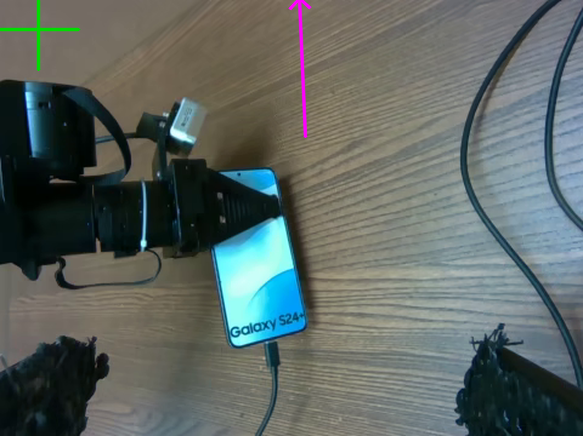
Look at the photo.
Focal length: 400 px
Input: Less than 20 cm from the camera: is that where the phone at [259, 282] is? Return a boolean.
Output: False
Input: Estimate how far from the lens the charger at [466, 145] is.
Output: Roughly 31 cm from the viewpoint.
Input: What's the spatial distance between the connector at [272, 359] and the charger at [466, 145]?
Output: Roughly 25 cm in a straight line.
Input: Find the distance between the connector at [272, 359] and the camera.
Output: It's 37 cm away.
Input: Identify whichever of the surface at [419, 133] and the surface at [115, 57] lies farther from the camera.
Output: The surface at [115, 57], by depth.
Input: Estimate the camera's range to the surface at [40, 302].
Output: It's about 74 cm away.
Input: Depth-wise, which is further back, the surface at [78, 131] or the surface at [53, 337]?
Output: The farther one is the surface at [53, 337].
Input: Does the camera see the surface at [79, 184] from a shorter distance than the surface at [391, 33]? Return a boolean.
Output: True
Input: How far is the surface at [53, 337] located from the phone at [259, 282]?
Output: ~56 cm
